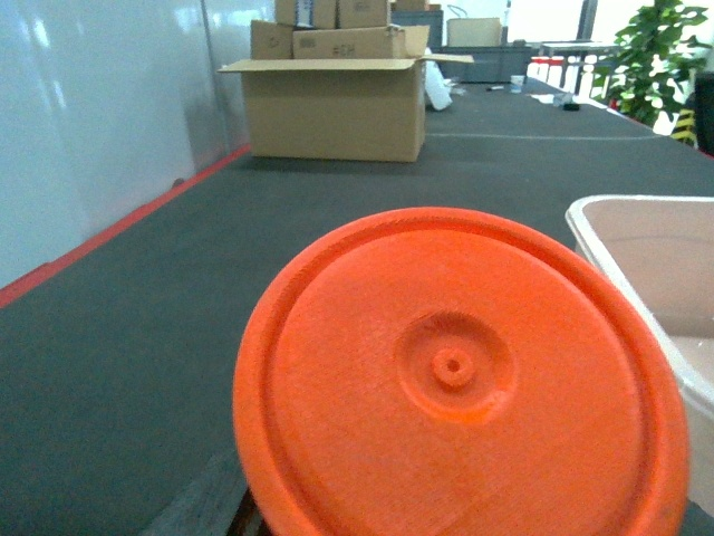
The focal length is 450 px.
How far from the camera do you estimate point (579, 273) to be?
6.9 cm

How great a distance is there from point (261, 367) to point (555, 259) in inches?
1.89

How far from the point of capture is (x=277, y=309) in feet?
0.22

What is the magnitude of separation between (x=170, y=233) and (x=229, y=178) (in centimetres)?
33.6

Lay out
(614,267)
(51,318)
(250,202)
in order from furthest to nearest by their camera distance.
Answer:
(250,202)
(51,318)
(614,267)

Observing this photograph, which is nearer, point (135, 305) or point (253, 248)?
point (135, 305)

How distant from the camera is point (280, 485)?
6.5 cm

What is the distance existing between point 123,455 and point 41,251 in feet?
1.61

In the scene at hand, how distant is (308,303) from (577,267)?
0.04 m

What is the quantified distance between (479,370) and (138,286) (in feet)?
2.19

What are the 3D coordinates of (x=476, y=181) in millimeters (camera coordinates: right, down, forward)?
(250, -224, 1030)

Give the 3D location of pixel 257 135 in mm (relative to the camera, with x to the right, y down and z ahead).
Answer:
(-296, -387, 1208)

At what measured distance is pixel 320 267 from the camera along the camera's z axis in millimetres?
70

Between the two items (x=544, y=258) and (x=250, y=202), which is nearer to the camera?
(x=544, y=258)

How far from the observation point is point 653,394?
0.214ft

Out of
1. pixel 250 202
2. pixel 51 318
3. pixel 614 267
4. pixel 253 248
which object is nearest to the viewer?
pixel 614 267

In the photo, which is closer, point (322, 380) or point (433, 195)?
point (322, 380)

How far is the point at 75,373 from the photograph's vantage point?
47.9cm

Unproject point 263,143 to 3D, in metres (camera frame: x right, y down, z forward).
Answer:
(-0.280, -0.368, 1.218)

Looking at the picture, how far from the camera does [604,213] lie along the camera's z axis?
1.522 feet

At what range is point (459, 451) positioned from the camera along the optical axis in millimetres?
67

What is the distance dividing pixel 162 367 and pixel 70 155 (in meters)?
0.50

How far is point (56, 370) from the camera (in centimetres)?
48.5
